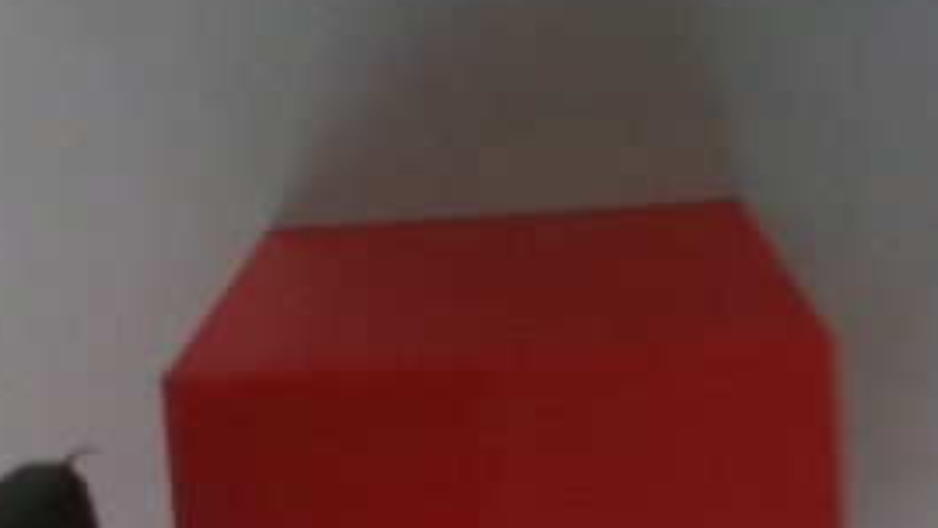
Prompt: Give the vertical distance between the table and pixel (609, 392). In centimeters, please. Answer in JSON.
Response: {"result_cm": 5.3}

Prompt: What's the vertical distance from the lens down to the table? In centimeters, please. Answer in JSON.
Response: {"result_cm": 16.9}

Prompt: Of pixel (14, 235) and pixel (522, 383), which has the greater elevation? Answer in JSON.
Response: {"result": "pixel (522, 383)"}

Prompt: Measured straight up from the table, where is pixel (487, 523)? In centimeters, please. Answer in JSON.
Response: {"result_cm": 5.4}

